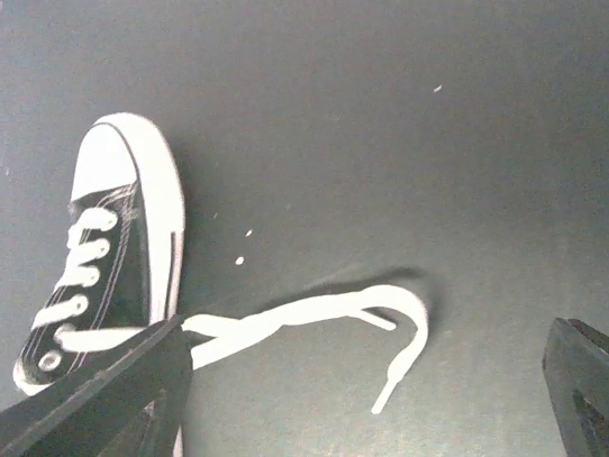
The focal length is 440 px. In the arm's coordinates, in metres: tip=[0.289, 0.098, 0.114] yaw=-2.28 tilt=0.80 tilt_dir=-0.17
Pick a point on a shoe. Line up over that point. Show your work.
Shoe: at (107, 244)
Spot straight below the gripper: (484, 313)
Offset right in the image ≈ -0.207 m
Offset up in the image ≈ 0.036 m
Image right, in the arm's axes = (cos(yaw), sin(yaw)) = (cos(-2.28), sin(-2.28)) = (-0.651, -0.759)
Image up, in the arm's axes = (-sin(yaw), cos(yaw)) = (0.759, -0.651)
Move = offset right · image right + offset up · image up = -0.207 · (-0.651, -0.759) + 0.036 · (0.759, -0.651) = (0.162, 0.134) m
New position = tip + move = (0.289, 0.098) + (0.162, 0.134) = (0.451, 0.232) m
Distance to move = √(0.162² + 0.134²) = 0.210 m
Lined up to begin with (within 0.02 m)? 0.210 ≥ 0.02, so no
